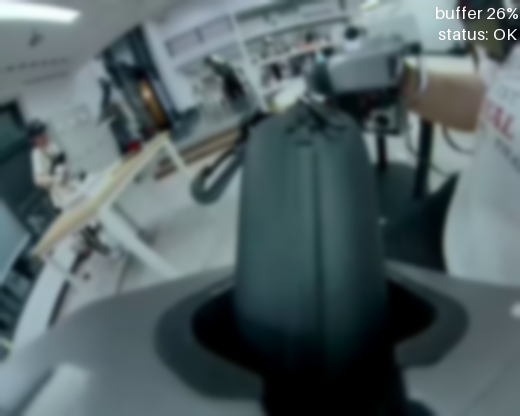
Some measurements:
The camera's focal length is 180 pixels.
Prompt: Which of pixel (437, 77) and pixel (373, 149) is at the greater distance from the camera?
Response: pixel (373, 149)

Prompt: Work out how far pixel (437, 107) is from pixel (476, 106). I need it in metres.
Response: 0.066

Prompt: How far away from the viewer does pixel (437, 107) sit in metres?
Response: 0.166

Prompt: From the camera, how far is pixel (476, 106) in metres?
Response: 0.121

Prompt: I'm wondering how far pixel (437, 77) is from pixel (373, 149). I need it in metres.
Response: 1.331

